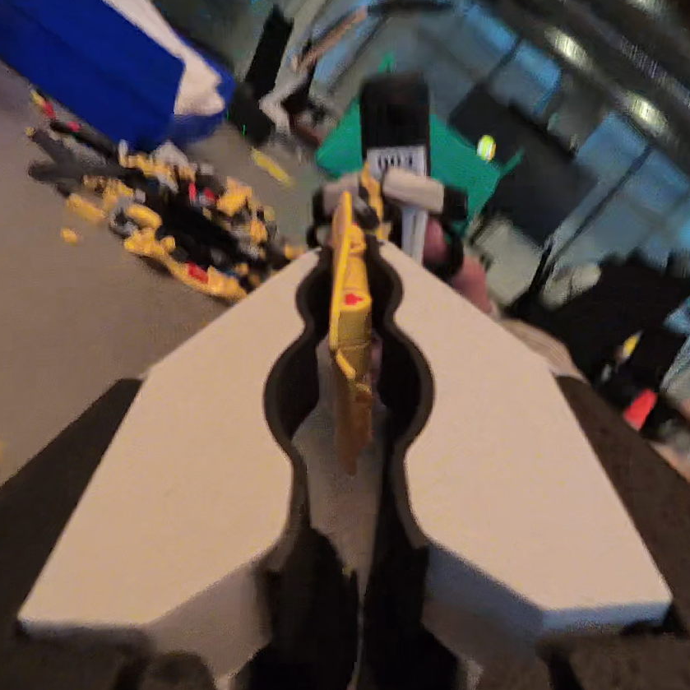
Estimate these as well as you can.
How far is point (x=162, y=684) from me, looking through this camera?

Around 2.4 inches.

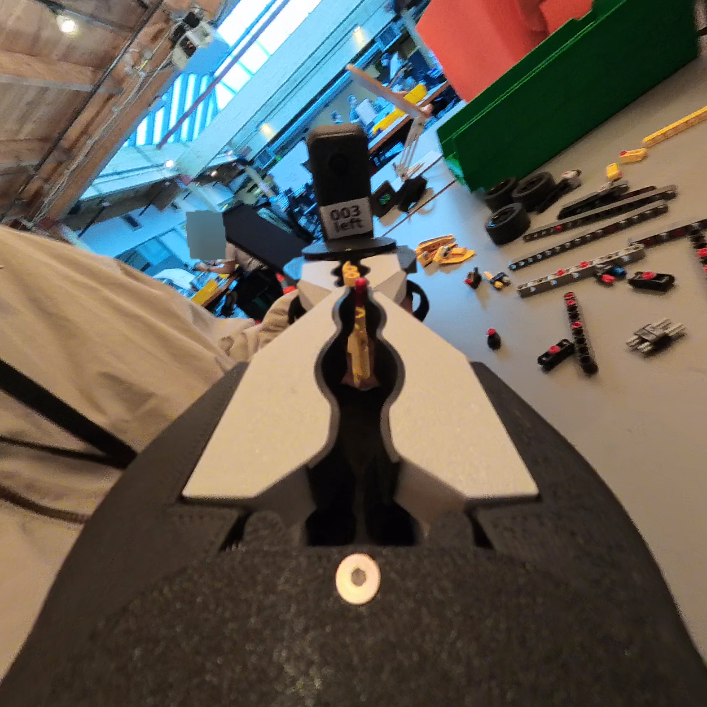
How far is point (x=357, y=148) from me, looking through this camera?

Around 9.8 inches.

